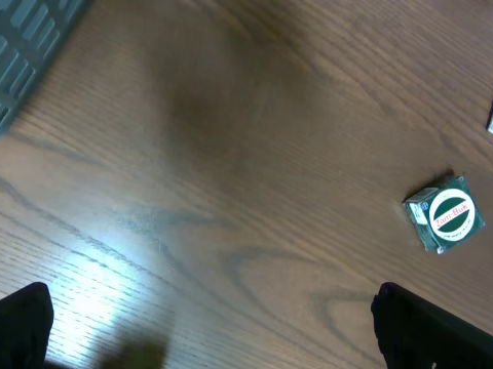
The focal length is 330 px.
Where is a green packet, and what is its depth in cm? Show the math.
Pixel: (441, 208)
Edges: (416, 229), (473, 201)
Size in the image = √((473 - 416)² + (229 - 201)²) = 64 px
Physical size ≈ 6.8 cm
Distance = focal length · physical size / size in the image = 330 · 6.8 / 64 = 35.1 cm
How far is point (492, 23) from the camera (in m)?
0.384
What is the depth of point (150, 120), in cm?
32.7
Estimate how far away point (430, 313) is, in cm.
7.3
